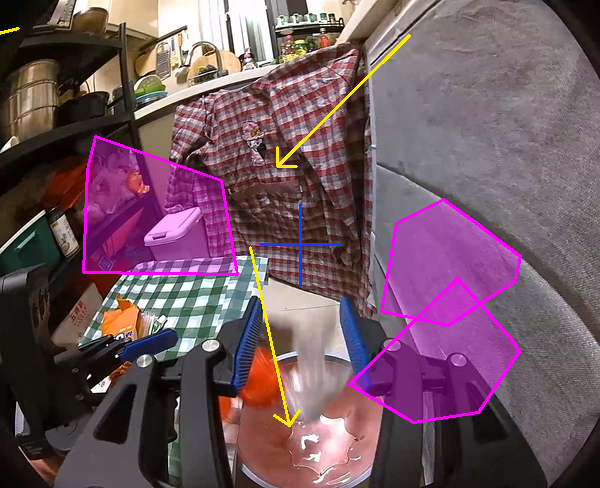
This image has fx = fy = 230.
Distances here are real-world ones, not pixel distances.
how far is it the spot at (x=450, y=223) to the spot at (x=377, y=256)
About 28.5 cm.
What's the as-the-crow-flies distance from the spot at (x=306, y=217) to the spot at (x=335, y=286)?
About 26.4 cm.
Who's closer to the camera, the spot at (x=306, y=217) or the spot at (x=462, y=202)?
The spot at (x=462, y=202).
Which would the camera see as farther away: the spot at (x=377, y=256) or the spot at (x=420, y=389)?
The spot at (x=377, y=256).
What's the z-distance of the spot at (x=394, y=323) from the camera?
About 37.5 cm.
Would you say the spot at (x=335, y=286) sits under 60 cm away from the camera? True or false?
False.
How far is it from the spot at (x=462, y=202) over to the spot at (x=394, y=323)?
About 27.8 cm.
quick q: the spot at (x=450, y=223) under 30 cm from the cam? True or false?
True.
